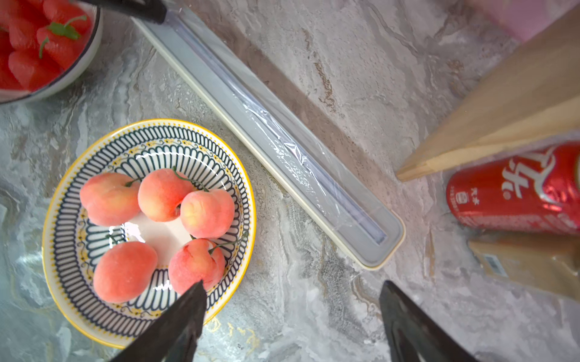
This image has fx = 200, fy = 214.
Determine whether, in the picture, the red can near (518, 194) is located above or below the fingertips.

The red can near (518, 194) appears above the fingertips in the picture.

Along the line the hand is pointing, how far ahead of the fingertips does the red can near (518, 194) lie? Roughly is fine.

The red can near (518, 194) is 8 cm ahead.

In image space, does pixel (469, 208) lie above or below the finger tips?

Pixel (469, 208) appears above the finger tips in the shot.

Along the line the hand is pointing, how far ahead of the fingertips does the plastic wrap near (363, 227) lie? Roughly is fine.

The plastic wrap near (363, 227) is 8 cm ahead.

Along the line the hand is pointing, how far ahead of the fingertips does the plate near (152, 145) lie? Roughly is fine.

The plate near (152, 145) is 16 cm ahead.

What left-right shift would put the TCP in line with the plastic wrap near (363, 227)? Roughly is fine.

Roughly 6 cm right for the plastic wrap near (363, 227).

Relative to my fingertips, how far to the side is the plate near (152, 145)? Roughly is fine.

Around 16 cm left.

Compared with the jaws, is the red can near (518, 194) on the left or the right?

That's right.

